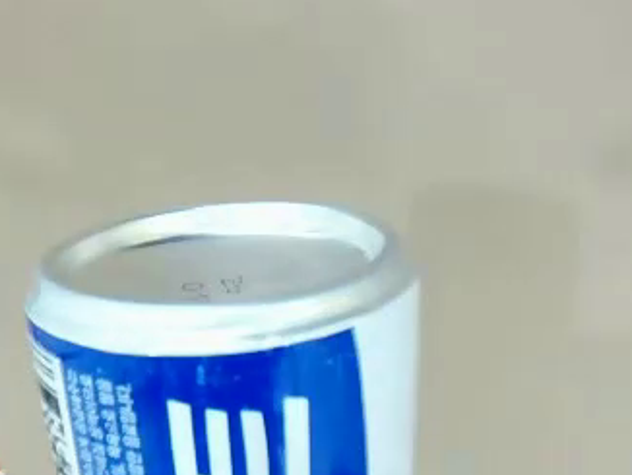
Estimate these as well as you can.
The distance from the camera to the point at (86,316) comes out to 79 mm.
Between the point at (545,200) and the point at (220,177), the greater distance from the camera belongs to the point at (220,177).
The depth of the point at (344,334) is 79 mm.
